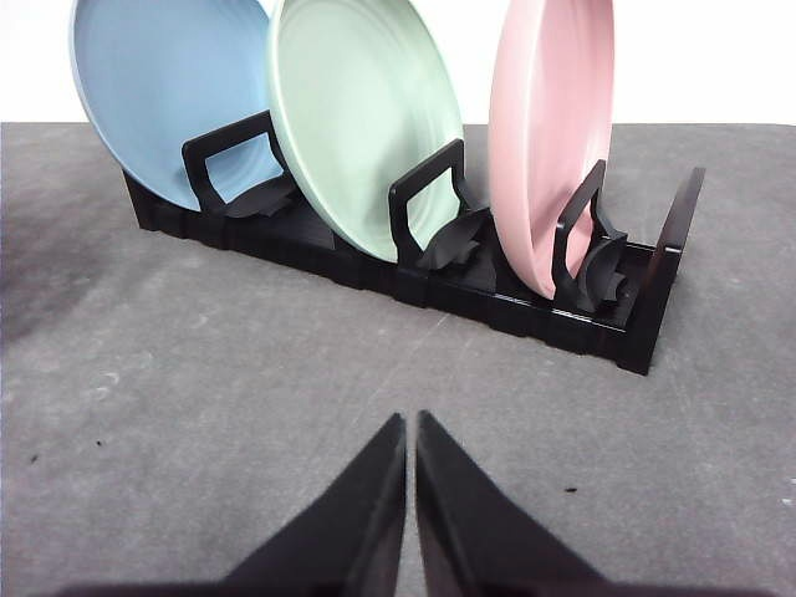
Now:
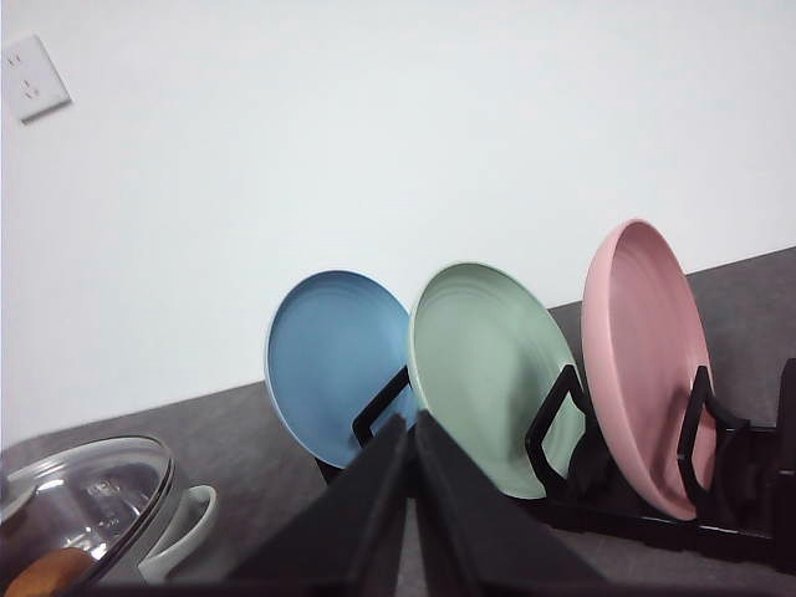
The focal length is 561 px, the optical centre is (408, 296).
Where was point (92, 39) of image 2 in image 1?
out of view
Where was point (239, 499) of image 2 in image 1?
[22, 221]
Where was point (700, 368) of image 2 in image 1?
[600, 162]
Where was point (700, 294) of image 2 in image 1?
hidden
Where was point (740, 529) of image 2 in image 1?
[594, 319]
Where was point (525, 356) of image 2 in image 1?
[412, 127]
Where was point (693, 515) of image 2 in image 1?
[551, 295]
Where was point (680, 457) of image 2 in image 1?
[560, 226]
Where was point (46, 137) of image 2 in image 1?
out of view
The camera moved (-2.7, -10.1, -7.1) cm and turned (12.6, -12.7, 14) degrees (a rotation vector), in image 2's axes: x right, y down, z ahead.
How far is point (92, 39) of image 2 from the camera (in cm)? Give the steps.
In image 1: out of view, so can't triangulate
Estimated depth ≈ 75.6 cm
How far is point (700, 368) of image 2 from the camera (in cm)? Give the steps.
In image 1: (600, 162)
Lens distortion: small
With the camera's turn undone = (600, 162) rotated by (-12.6, 12.7, -14) degrees = (714, 220)
Shift in y = 220 - 368 = -148 px
Pixels from centre = 220 - 296 = -76 px
Depth = (focal length · move down - pixels from centre · move ahead) / shift = (561 · (-10.1) - (-76) · (-7.1)) / (-148) = (-5666.1 - 539.6) / (-148) = -6205.7 / (-148) = 41.9 cm
